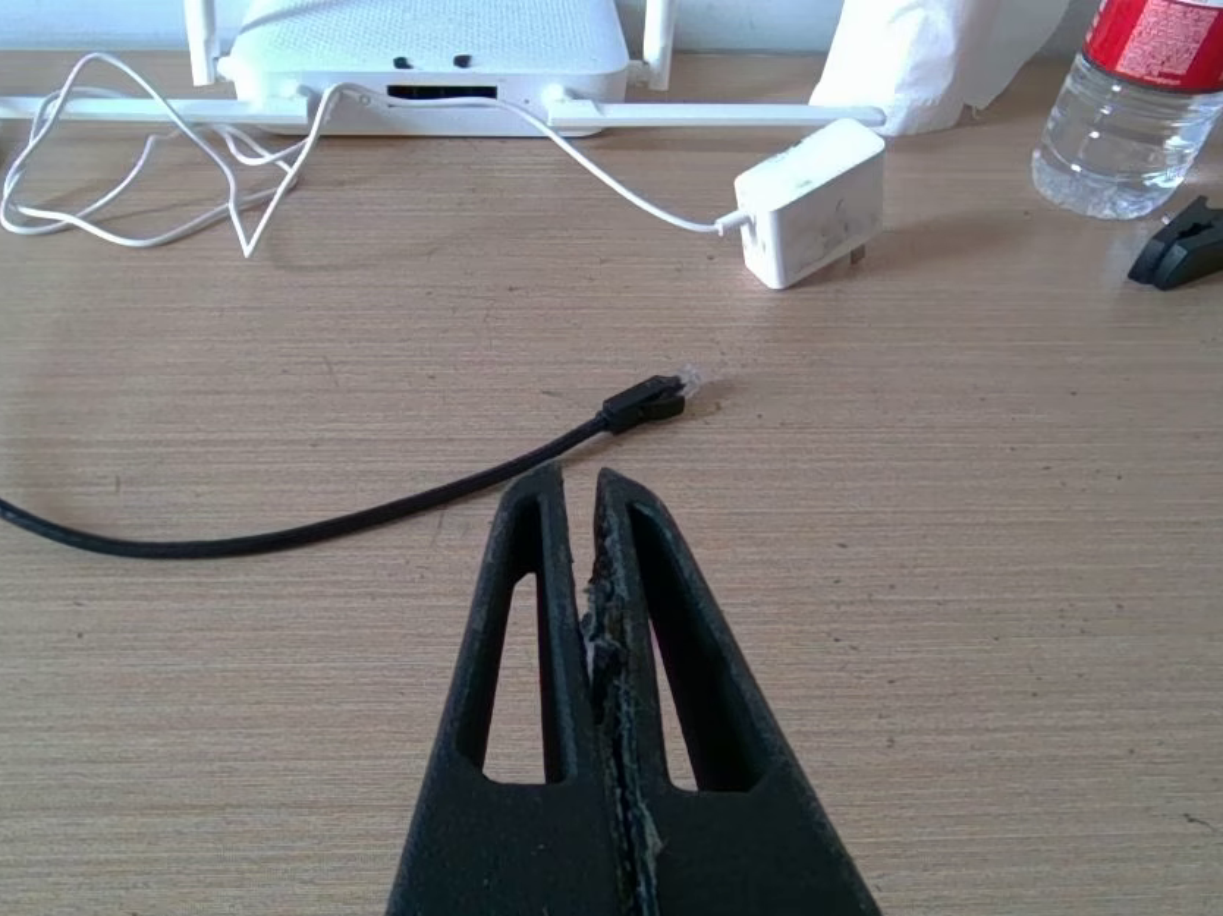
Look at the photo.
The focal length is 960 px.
Would the white adapter go between two walls 11 cm apart? Reply YES or NO.
YES

Can you estimate how far the router is from the white adapter (centimeters)?
22.1 cm

Please report the distance between the lens and the white adapter. Answer in centimeters.
40.6 cm

